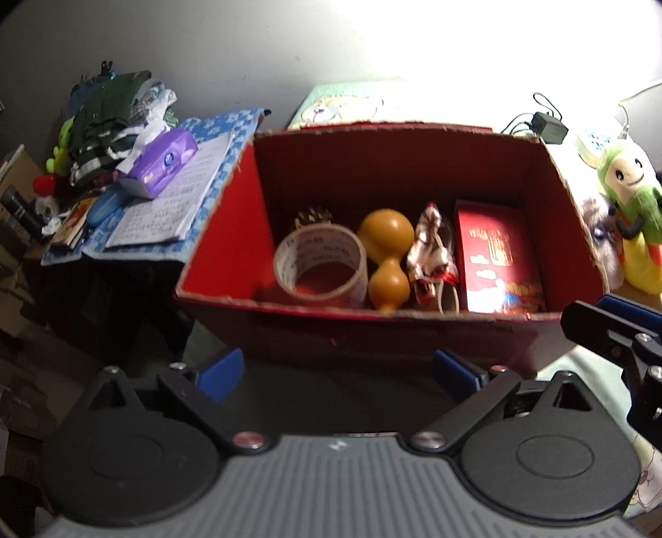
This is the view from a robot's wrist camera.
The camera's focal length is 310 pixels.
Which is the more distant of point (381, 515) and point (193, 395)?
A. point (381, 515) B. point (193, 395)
B

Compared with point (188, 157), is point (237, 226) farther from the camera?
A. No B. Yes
A

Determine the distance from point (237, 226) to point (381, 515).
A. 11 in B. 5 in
A

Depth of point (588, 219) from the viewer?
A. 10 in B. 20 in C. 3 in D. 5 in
A

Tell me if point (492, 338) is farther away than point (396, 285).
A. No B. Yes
A

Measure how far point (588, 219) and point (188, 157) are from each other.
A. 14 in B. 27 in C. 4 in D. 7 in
B

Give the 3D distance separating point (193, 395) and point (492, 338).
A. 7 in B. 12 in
A

